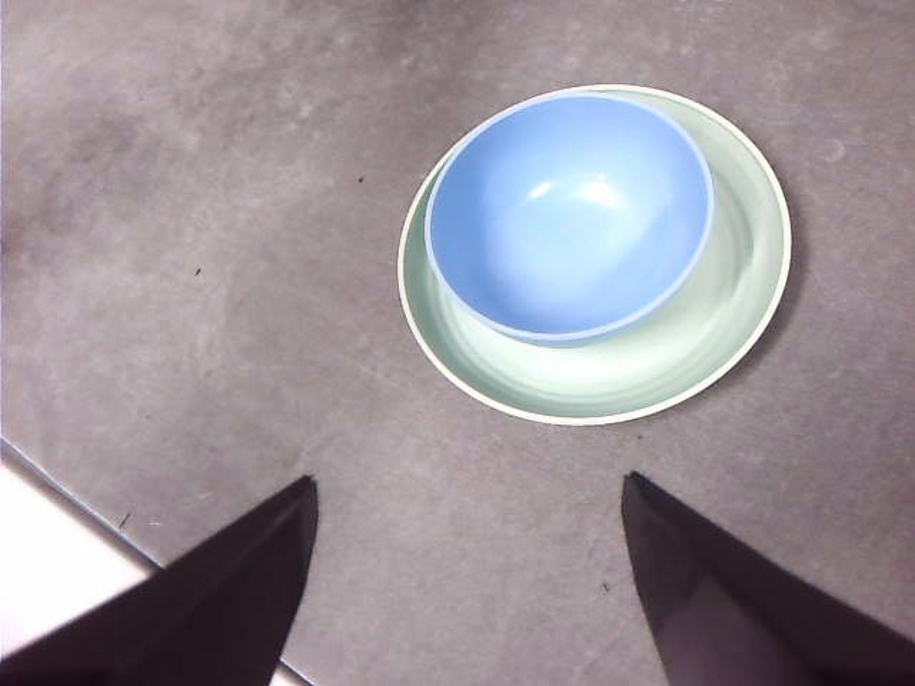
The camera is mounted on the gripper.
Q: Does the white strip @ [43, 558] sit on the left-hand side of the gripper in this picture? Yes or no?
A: Yes
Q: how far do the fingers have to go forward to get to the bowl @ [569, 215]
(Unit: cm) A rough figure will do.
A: The bowl @ [569, 215] lies ahead of the gripper tips, along the gripper axis, by 27 centimetres.
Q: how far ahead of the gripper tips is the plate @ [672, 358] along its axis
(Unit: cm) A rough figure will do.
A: Along the tool axis, the plate @ [672, 358] sits beyond the tool tip by 19 centimetres.
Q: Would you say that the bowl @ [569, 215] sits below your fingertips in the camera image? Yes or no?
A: No.
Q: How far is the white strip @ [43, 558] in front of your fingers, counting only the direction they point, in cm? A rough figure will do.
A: In the pointing direction, the distance still to close between the jaws and the white strip @ [43, 558] is 19 centimetres.
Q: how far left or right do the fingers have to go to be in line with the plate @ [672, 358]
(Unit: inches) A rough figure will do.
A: The horizontal offset in the image from the tool tip to the plate @ [672, 358] is 4 inches to the right.
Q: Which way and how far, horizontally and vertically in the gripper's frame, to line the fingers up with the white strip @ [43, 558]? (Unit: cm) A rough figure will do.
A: To line the gripper up with the white strip @ [43, 558] in its own frame, it should move 24 centimetres to the left and 18 centimetres down.
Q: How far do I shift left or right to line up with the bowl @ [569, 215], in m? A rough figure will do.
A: Compared with the fingertips, the bowl @ [569, 215] sits off to the side by 0.06 metres to the right.
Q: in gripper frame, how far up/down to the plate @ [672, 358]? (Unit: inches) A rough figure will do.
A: The TCP, moving up or down in the gripper frame to center on the plate @ [672, 358], needs to go 2 inches down.
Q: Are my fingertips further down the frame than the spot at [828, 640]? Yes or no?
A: No.
